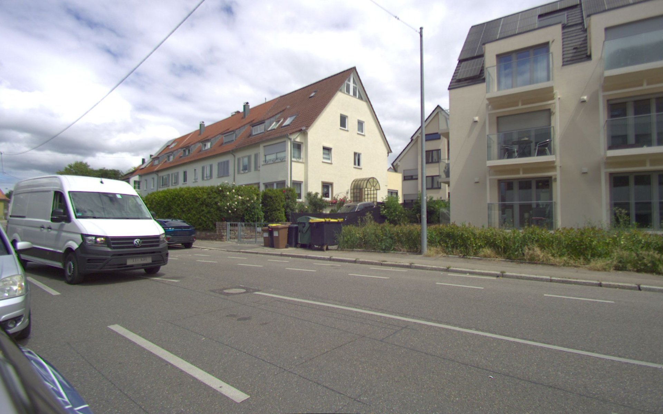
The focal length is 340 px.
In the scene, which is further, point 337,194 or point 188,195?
point 337,194

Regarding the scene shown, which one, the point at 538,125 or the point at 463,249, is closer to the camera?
the point at 463,249

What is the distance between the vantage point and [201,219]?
69.2ft

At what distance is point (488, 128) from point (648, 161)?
546cm

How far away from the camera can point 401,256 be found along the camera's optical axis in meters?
12.2

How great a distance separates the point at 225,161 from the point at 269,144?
9468 mm

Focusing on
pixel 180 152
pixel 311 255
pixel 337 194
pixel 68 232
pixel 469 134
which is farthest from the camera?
pixel 180 152

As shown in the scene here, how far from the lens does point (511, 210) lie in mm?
15503

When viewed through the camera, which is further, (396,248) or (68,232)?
(396,248)

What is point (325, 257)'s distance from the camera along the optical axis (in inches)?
496

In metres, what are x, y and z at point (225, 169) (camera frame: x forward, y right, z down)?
(34.28, -10.04, -3.52)

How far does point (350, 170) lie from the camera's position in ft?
96.8

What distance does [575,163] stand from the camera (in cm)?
1358

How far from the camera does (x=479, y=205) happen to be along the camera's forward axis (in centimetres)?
1557

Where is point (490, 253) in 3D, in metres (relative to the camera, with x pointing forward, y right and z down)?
(11.06, 5.27, 1.48)

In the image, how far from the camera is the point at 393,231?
522 inches

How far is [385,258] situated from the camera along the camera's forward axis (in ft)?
39.0

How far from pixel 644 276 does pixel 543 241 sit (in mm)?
2420

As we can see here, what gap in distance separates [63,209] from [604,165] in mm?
16904

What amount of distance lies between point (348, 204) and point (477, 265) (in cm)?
1510

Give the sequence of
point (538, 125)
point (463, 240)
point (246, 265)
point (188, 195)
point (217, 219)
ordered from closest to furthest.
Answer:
point (246, 265)
point (463, 240)
point (538, 125)
point (217, 219)
point (188, 195)

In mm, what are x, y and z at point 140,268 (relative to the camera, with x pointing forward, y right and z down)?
(9159, -4949, 1625)

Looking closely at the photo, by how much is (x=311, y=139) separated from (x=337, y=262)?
1578cm
